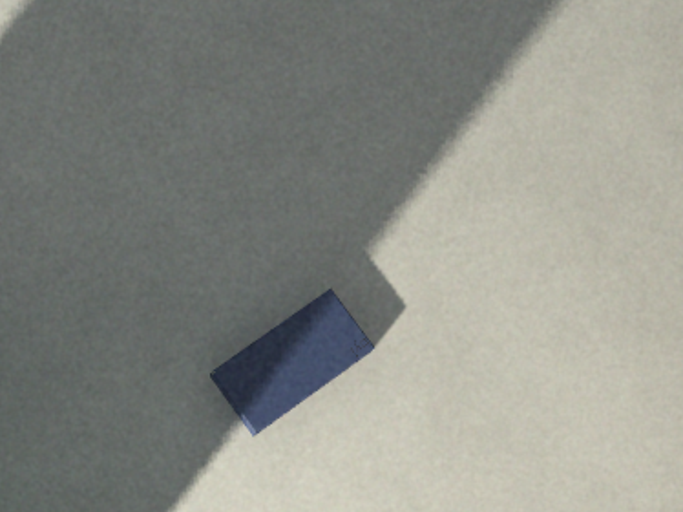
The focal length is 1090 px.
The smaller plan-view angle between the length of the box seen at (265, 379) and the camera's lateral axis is 37°.
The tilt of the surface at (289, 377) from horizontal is 0°.
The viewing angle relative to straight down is 18°.
